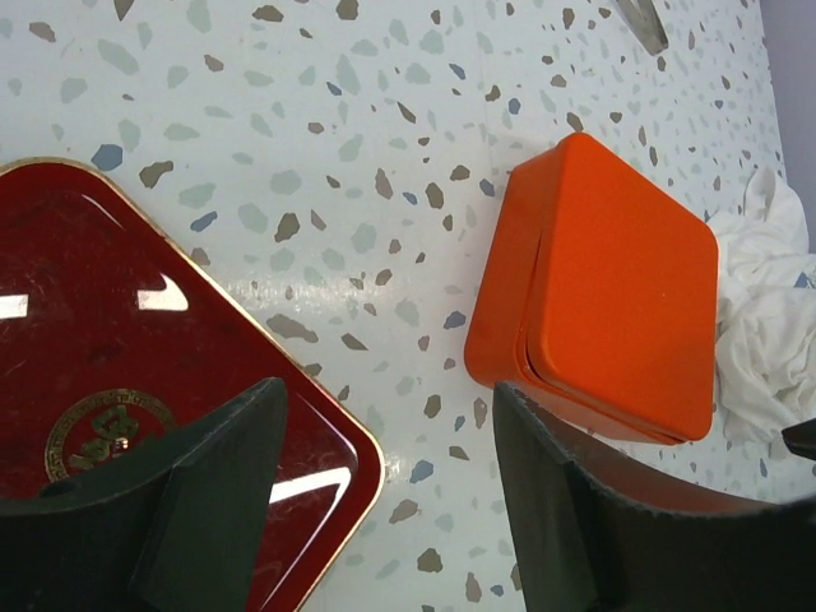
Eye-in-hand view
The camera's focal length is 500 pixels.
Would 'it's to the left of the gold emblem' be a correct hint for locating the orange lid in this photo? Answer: no
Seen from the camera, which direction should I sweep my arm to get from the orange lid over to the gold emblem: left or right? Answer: left
